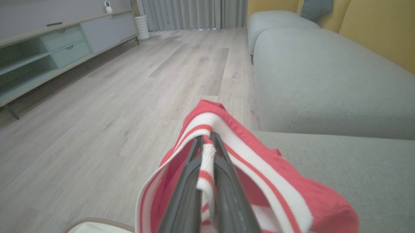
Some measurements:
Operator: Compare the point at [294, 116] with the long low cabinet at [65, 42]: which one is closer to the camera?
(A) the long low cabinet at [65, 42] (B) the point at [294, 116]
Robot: B
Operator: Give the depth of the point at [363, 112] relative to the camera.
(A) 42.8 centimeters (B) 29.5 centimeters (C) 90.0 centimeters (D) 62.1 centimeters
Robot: A
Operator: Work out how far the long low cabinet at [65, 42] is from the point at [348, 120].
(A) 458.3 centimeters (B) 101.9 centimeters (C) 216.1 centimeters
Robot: C
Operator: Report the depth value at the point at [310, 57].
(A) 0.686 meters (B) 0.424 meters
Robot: A
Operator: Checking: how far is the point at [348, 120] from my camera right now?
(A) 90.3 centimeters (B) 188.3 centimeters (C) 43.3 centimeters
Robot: C
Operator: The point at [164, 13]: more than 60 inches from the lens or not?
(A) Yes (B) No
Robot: A
